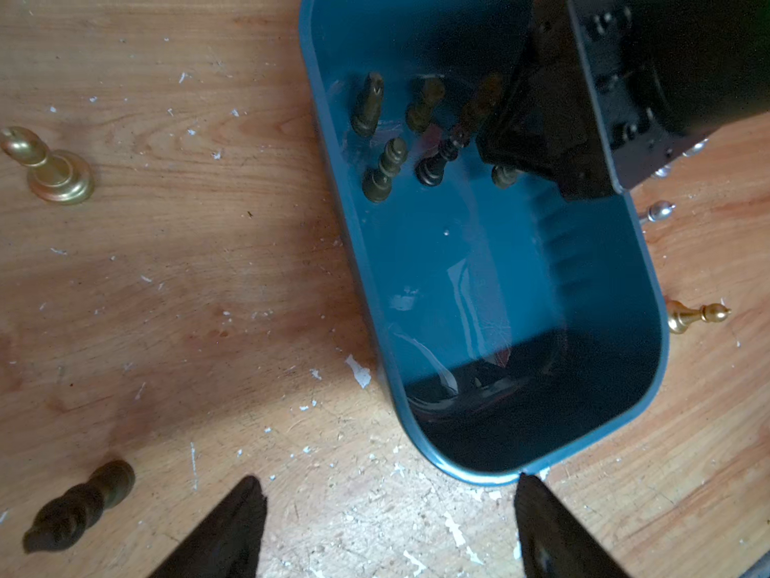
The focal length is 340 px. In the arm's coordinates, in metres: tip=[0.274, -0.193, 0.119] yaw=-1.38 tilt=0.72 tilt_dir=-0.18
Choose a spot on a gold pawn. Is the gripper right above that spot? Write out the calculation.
Gold pawn: at (58, 175)
Going straight down, the gripper lands at: (329, 431)
Error right in the picture ~ -0.132 m
Error up in the picture ~ 0.115 m
Picture right, in the arm's axes = (cos(yaw), sin(yaw)) = (cos(-1.38), sin(-1.38)) = (0.190, -0.982)
Picture up, in the arm's axes = (-sin(yaw), cos(yaw)) = (0.982, 0.190)
Move = error right * picture right + error up * picture up = -0.132 * (0.190, -0.982) + 0.115 * (0.982, 0.190) = (0.088, 0.151) m
New position = tip + move = (0.274, -0.193) + (0.088, 0.151) = (0.362, -0.042) m
Distance to move = sqrt(0.088**2 + 0.151**2) = 0.175 m
Lined up (within 0.02 m)? 0.175 >= 0.02, so no
